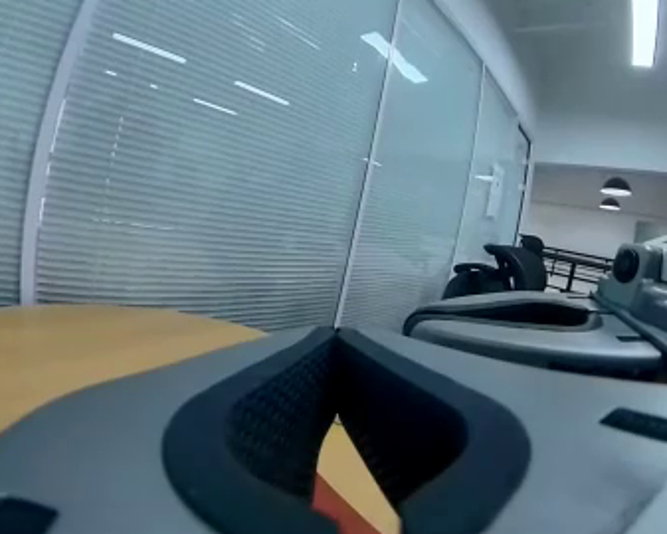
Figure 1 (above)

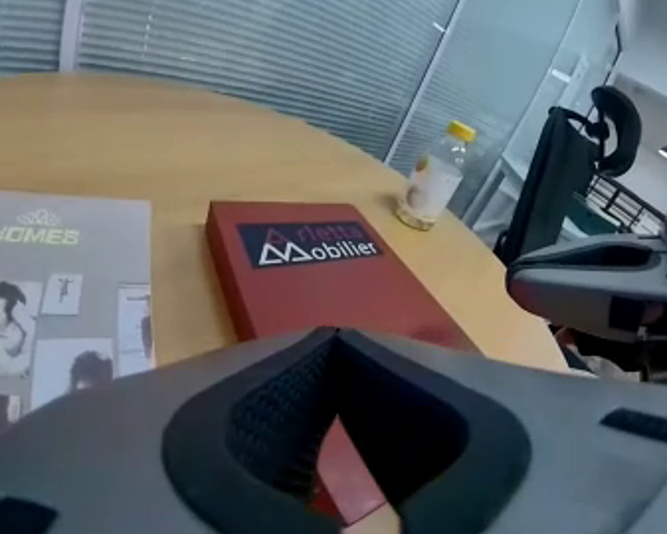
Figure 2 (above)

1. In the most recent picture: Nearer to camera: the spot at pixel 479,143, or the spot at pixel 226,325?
spot at pixel 226,325
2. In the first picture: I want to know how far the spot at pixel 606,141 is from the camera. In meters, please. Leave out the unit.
2.59
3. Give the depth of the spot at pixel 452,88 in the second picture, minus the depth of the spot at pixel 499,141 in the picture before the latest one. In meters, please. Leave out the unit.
-1.18
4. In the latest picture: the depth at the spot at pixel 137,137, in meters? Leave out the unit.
0.34
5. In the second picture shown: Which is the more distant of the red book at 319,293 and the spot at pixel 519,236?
spot at pixel 519,236
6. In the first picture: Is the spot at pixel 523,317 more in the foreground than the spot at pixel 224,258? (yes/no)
yes
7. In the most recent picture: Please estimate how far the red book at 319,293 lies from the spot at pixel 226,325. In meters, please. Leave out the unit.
0.07
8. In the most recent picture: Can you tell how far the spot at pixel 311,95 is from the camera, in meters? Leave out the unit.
0.78
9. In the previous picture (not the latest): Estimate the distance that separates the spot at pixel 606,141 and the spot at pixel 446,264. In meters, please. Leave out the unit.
2.90
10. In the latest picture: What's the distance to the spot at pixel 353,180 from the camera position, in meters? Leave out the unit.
0.49
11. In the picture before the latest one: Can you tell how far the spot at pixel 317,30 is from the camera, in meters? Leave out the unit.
0.83
